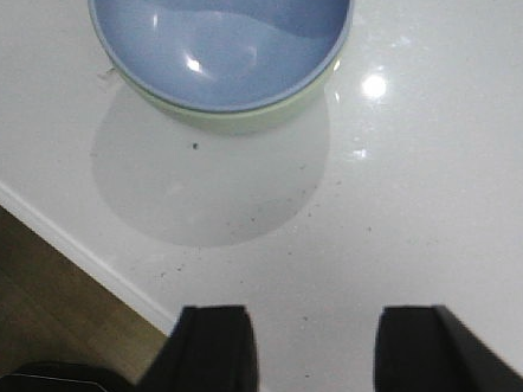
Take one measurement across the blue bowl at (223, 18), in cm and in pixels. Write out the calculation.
True size ~ 13.0 cm
Edge pixels: (92, 18), (349, 18)
Size in pixels = 349 - 92 = 257 px
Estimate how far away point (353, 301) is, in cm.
31.5
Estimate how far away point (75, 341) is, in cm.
102.5
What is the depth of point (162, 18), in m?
0.349
